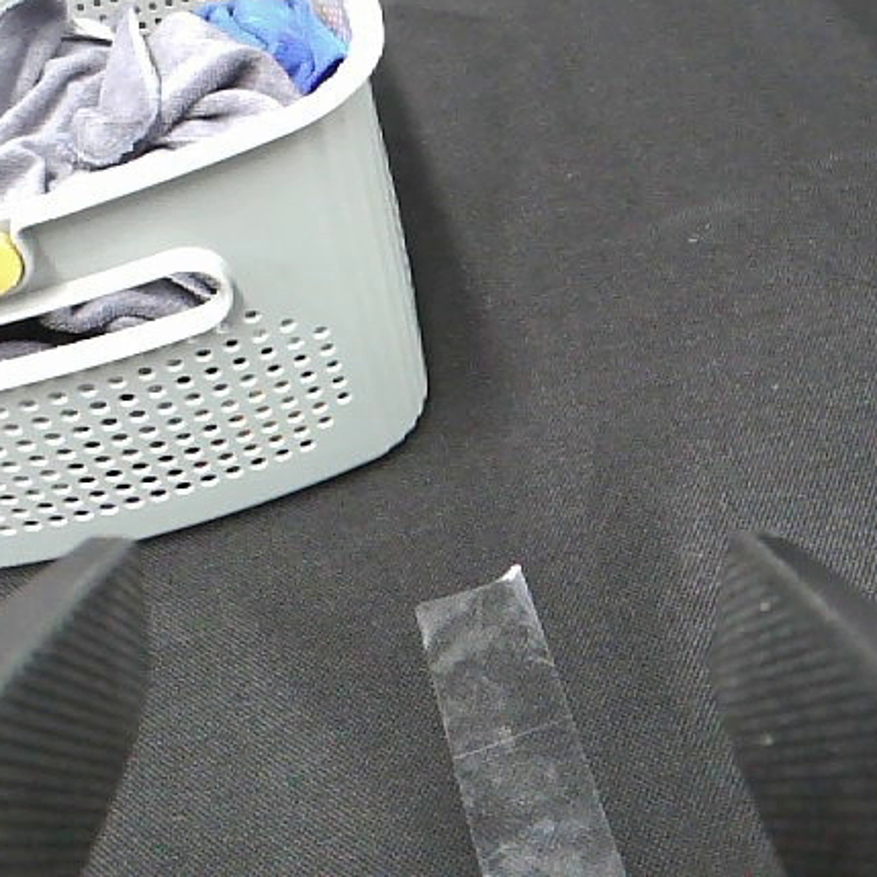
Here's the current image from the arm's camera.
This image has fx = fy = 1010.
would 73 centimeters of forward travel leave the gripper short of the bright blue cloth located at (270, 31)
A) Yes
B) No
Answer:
B)
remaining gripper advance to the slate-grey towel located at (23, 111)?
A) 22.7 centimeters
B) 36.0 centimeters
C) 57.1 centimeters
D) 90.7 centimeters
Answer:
B)
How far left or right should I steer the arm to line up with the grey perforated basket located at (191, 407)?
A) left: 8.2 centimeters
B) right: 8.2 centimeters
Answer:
A)
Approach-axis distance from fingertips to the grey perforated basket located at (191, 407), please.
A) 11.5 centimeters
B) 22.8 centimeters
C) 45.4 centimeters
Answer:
B)
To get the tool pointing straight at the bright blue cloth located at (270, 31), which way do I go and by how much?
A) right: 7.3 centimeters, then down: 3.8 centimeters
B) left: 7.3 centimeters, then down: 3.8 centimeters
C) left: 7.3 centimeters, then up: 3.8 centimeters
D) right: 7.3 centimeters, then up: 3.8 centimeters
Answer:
C)
